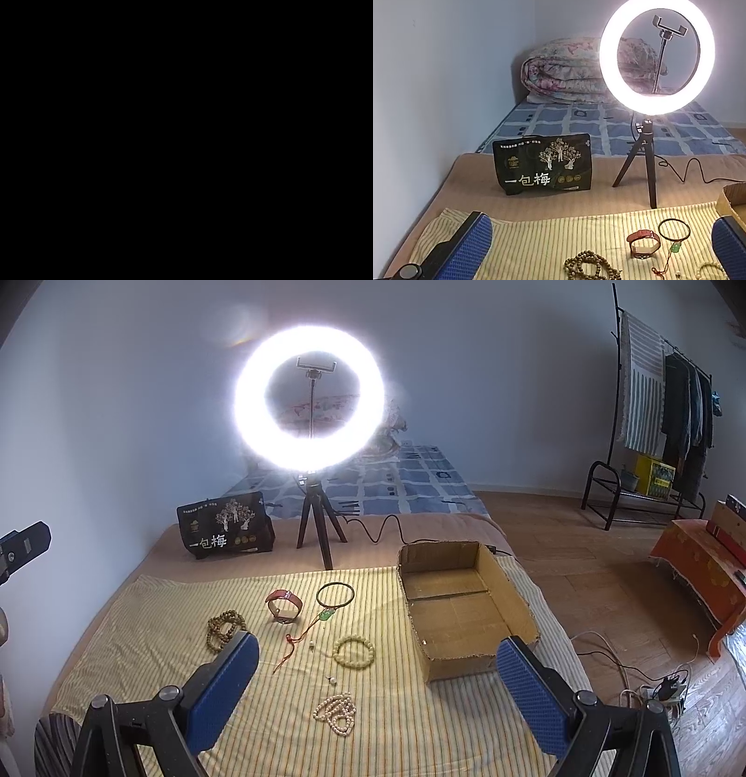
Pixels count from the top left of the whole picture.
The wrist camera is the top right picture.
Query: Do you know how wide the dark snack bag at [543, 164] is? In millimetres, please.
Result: 122 millimetres wide.
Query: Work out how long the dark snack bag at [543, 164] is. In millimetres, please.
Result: Looks like 236 millimetres.
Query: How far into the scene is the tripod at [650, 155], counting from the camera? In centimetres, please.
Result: Around 60.8 centimetres.
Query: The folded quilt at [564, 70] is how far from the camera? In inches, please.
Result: 51.3 inches from the camera.
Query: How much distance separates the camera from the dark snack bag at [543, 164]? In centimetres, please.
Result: Estimated at 62.2 centimetres.
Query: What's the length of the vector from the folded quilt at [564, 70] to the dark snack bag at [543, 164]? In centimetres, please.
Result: The distance is about 79.4 centimetres.
